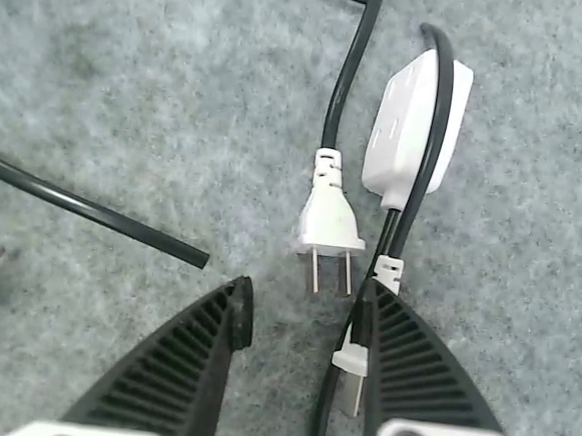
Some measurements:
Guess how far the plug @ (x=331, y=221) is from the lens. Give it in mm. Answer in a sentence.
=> The camera is separated from the plug @ (x=331, y=221) by 150 millimetres.
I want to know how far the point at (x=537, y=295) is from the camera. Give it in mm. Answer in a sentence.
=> The point at (x=537, y=295) is at a depth of 182 millimetres.
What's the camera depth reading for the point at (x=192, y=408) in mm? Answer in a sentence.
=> The camera sees the point at (x=192, y=408) at a depth of 84 millimetres.
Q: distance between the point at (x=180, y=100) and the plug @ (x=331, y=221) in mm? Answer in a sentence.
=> The estimated distance from the plug @ (x=331, y=221) to the point at (x=180, y=100) is 64 millimetres.
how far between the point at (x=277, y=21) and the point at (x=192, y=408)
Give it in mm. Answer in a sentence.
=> From the point at (x=277, y=21) to the point at (x=192, y=408) it is 139 millimetres.
